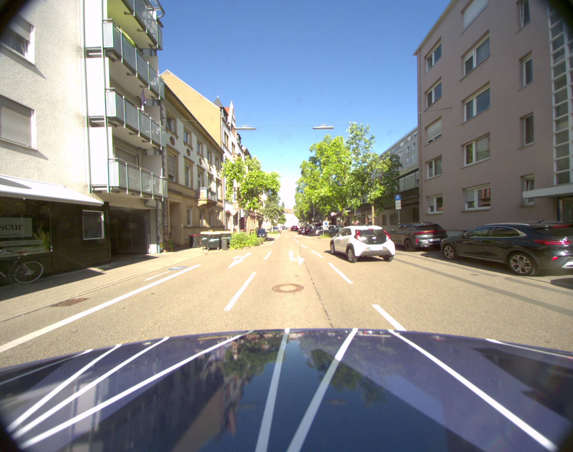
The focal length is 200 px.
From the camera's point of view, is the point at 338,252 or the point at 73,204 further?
the point at 338,252

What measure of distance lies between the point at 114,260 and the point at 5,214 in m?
4.45

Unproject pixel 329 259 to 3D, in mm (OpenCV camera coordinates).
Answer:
(2057, 1514, 9854)

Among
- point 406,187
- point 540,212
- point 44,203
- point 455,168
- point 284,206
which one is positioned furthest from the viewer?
point 284,206

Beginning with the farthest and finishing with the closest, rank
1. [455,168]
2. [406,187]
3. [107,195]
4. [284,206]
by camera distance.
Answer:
1. [284,206]
2. [406,187]
3. [455,168]
4. [107,195]

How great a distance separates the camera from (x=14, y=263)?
218 inches

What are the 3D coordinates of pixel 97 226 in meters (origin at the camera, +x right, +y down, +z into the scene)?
(-8.28, -0.07, 8.76)

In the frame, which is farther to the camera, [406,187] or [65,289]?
[406,187]

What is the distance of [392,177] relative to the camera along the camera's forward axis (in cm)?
1799

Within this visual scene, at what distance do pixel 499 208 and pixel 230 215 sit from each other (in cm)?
2612

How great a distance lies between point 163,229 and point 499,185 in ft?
63.3

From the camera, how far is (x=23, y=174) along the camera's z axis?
6.26 meters

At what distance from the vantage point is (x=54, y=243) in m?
7.04

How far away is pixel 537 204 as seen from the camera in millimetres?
8846

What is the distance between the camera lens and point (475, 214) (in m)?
11.8

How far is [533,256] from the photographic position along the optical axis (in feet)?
17.5

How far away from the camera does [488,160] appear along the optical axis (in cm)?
1122

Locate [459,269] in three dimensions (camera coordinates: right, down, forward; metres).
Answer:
(6.26, 1.50, 7.34)

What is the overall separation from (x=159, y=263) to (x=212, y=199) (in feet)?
32.6

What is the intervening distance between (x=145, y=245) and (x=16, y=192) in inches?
282

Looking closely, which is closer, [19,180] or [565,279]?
[565,279]

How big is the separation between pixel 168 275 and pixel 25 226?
169 inches

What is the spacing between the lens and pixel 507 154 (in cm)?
1000
